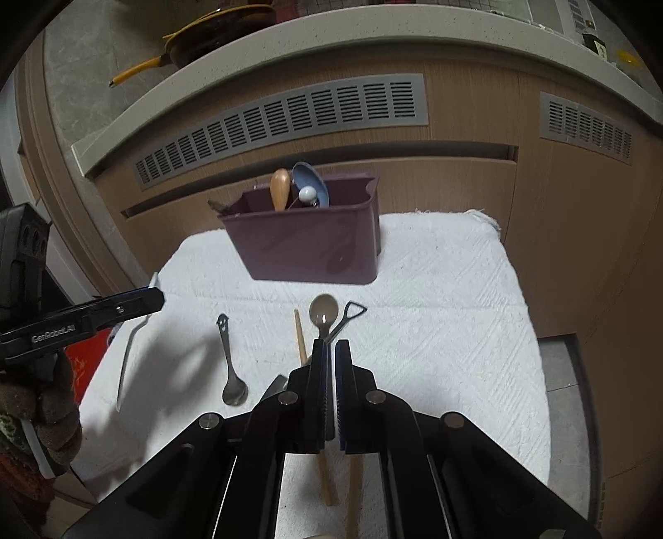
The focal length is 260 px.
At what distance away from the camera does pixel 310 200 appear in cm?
29.1

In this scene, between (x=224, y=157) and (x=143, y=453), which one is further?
(x=224, y=157)

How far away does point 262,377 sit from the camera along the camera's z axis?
0.235m

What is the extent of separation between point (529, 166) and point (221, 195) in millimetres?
556

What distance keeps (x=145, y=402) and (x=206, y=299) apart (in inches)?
6.82

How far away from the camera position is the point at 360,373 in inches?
3.93

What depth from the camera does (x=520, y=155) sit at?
283 millimetres

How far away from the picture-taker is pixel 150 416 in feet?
0.687

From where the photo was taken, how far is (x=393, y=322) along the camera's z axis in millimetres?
253

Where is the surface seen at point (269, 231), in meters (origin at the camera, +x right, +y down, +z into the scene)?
(-0.068, -0.056, 0.278)

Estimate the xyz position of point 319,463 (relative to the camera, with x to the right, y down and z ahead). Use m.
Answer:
(-0.009, 0.145, 0.165)

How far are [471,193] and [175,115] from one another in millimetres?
533

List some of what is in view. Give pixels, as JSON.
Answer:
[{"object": "yellow-handled pan", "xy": [199, 42]}]

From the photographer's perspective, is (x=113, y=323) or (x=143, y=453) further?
(x=143, y=453)

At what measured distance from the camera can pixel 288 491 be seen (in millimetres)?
149

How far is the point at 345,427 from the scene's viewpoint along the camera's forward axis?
0.073m

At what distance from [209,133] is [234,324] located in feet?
1.067

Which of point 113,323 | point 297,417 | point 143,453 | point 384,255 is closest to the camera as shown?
point 297,417
